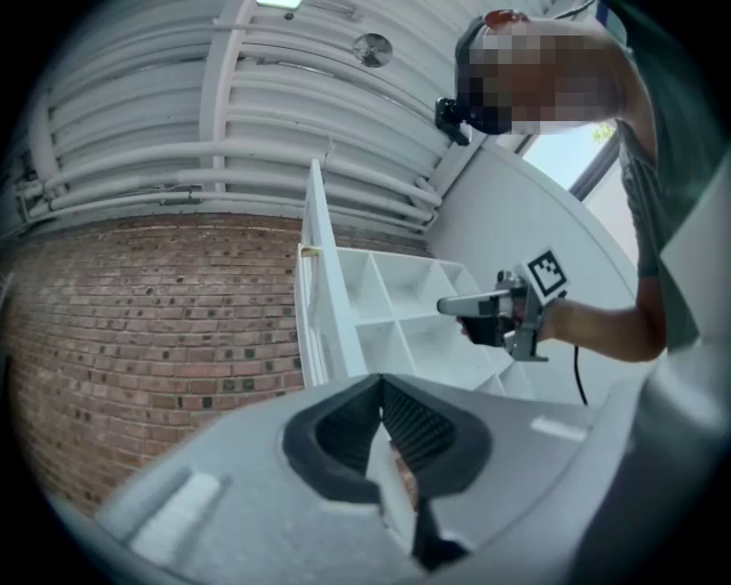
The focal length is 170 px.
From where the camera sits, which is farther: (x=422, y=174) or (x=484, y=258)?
(x=422, y=174)

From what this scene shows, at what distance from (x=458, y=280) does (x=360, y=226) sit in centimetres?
84.8

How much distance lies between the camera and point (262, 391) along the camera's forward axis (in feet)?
1.682

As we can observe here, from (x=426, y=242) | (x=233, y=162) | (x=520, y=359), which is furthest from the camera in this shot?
(x=426, y=242)

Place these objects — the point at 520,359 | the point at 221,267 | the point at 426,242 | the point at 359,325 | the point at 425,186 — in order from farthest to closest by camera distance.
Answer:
the point at 426,242 → the point at 425,186 → the point at 221,267 → the point at 359,325 → the point at 520,359

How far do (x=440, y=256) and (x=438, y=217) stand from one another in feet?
1.278

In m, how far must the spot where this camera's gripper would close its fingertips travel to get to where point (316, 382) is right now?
0.321

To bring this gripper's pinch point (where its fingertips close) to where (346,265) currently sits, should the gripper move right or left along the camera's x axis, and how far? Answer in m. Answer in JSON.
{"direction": "left", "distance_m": 0.101}

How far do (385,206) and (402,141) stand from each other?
1.997 ft

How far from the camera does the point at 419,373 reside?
0.738 m

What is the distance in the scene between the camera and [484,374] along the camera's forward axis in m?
0.629

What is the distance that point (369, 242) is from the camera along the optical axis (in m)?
1.274

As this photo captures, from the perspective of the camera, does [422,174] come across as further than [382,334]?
Yes

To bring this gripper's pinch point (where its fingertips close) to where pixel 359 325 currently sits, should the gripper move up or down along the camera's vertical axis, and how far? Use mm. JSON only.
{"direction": "down", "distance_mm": 44}

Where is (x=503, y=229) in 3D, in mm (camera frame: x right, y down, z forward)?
(955, -443, 1020)

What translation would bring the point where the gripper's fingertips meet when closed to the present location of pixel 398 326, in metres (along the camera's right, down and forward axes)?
(0.081, 0.060, 0.425)

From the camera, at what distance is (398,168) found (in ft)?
4.323

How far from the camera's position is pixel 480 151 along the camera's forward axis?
107.2cm

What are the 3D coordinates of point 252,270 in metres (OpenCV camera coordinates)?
(-0.583, -0.102, 0.760)

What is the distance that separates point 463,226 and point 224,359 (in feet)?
5.735

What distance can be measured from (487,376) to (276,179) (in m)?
1.448

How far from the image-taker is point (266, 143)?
0.862 metres

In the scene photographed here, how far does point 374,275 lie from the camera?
0.647m

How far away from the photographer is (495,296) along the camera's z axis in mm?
203

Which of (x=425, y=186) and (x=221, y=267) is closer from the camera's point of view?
(x=221, y=267)

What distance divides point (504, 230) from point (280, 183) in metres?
1.494

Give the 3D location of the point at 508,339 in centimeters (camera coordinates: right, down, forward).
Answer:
(19.5, 6.9, 19.9)
